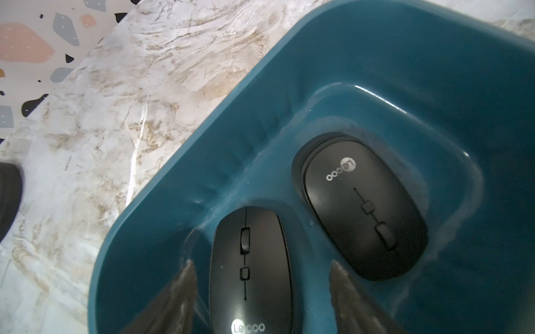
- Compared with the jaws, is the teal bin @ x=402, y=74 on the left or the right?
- right
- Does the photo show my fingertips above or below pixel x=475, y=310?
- above
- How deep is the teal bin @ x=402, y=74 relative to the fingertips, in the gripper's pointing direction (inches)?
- approx. 3.3in
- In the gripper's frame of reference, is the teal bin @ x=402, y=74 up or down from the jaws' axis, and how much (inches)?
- up 3.3in
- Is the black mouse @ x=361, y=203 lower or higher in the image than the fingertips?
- higher
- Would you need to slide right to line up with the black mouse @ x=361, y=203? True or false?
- true
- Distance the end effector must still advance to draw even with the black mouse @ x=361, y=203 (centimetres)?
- approx. 3.1cm
